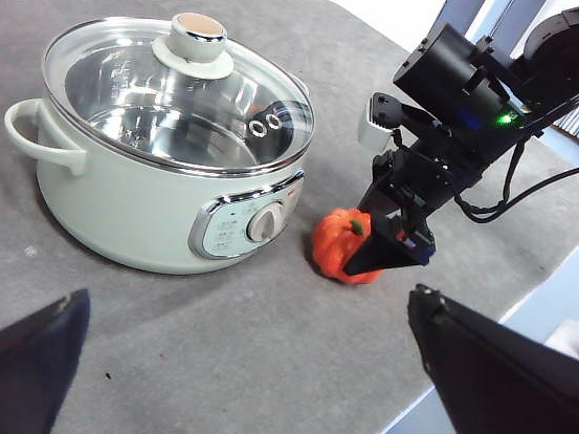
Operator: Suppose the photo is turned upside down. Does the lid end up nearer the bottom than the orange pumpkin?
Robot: yes
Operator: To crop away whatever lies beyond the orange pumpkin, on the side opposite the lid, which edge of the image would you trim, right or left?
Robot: right
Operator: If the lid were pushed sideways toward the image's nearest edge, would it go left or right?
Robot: left
